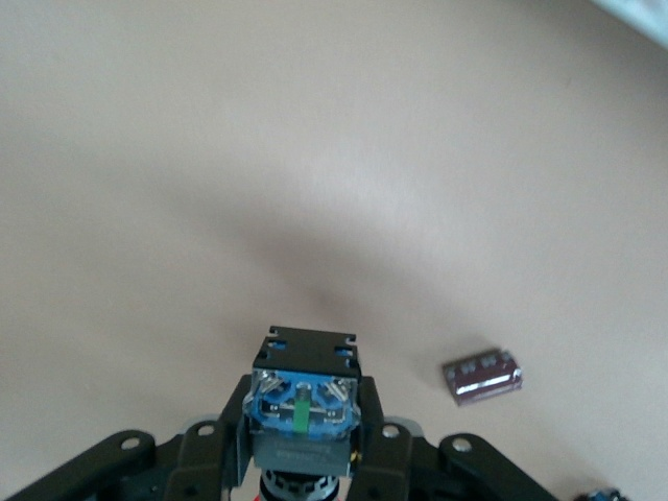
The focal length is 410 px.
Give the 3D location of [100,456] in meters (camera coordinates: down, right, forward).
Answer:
(0.053, -0.062, 0.104)

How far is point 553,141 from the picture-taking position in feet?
0.98

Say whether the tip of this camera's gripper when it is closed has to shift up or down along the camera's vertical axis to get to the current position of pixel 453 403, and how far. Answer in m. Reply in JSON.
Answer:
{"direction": "down", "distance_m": 0.062}

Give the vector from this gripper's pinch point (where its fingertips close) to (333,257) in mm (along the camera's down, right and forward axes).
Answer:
(-56, 8, 147)

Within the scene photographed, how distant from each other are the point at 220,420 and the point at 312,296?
0.629ft

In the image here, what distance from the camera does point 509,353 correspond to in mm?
306

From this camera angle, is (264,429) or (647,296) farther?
(647,296)

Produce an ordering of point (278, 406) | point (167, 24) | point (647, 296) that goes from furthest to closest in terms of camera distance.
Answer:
point (647, 296) → point (167, 24) → point (278, 406)

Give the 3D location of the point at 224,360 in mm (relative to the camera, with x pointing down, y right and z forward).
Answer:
(86, -89, 321)

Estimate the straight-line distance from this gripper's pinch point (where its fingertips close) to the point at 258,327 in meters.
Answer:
0.16

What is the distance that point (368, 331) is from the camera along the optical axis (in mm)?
317

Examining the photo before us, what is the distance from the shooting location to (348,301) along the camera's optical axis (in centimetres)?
31.4

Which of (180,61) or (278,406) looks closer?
(278,406)

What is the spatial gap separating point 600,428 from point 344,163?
0.973 feet

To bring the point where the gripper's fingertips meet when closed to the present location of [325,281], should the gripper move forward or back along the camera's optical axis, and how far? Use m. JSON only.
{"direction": "forward", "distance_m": 0.149}

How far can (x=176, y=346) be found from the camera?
1.050 ft

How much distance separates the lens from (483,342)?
12.48 inches

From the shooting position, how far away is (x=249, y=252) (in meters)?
0.31

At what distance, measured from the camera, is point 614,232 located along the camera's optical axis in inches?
12.05

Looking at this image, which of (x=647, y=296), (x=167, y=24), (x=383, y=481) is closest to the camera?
(x=383, y=481)

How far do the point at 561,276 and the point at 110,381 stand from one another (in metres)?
0.37

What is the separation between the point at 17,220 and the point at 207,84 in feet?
0.60

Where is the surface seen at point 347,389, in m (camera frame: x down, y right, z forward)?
(0.042, 0.003, 0.124)

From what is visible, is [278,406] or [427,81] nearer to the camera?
[278,406]

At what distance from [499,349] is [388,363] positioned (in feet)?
0.29

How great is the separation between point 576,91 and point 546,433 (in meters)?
0.27

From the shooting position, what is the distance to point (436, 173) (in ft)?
0.99
